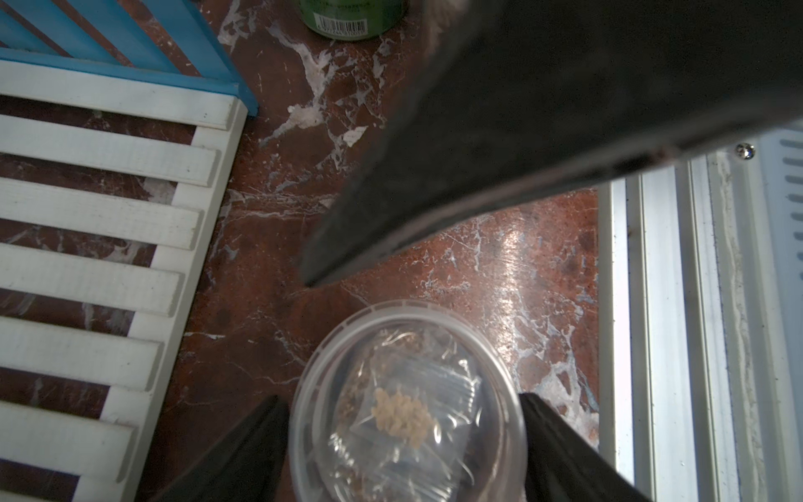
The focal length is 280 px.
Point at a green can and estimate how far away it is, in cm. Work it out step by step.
Position in the image: (344, 19)
Edges: (303, 20), (399, 20)
Size in pixels = 399 - 303 = 96 px
Real size ~ 6.2 cm
Depth = focal length * real size / size in pixels = 280 * 6.2 / 96 = 18.1 cm
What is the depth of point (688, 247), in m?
0.16
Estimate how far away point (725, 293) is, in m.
0.15
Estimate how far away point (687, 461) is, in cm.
13.6
